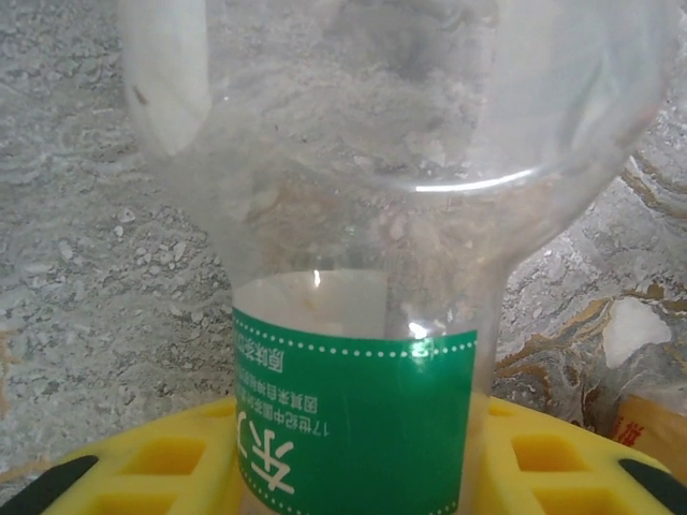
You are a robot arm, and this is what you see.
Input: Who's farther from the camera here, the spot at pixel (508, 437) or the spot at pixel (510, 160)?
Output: spot at pixel (510, 160)
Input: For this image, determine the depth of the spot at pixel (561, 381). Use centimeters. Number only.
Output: 11.1
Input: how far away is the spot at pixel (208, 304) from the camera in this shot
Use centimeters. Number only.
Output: 9.2
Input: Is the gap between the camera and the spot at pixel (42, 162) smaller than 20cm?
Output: yes
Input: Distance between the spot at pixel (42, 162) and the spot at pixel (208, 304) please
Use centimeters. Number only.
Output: 4.3
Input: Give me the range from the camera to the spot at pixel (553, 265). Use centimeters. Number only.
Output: 10.7
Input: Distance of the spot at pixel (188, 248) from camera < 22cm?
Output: yes
